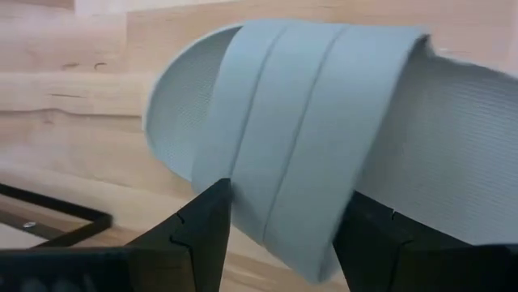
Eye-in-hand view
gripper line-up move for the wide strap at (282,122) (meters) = left: 0.002, up: 0.030
